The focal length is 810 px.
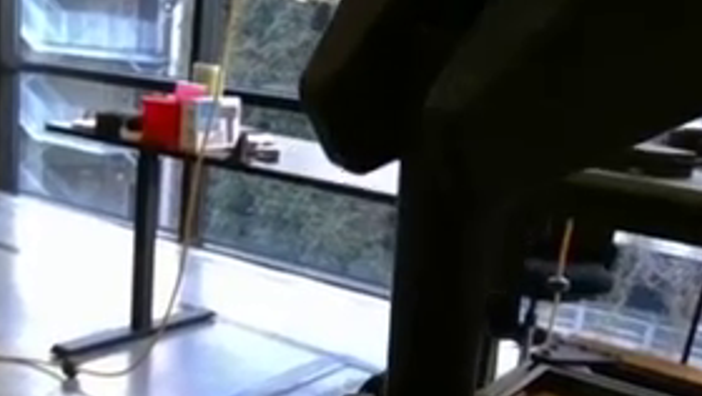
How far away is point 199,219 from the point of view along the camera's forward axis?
165.66 inches

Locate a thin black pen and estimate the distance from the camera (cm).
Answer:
(422, 281), 8.6 cm

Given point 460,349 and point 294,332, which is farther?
point 294,332

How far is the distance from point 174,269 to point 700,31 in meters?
3.691

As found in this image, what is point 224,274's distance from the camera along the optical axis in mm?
3935

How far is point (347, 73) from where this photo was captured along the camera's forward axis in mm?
84

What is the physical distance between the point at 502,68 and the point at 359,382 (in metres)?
2.830

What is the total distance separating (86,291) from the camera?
11.244 feet

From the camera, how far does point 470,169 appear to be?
0.077 metres

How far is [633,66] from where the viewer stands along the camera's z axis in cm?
7.6

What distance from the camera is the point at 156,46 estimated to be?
425.1 centimetres

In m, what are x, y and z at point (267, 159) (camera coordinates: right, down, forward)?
(-0.237, -0.104, 2.292)

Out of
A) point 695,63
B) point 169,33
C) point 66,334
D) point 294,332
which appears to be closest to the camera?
point 695,63

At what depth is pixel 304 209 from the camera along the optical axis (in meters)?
3.910

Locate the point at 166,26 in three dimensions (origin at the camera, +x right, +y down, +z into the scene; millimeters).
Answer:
(-940, -861, 4212)

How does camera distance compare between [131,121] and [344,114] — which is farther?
[131,121]

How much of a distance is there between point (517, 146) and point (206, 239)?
4.236 meters

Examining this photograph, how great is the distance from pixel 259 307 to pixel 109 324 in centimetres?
68.0
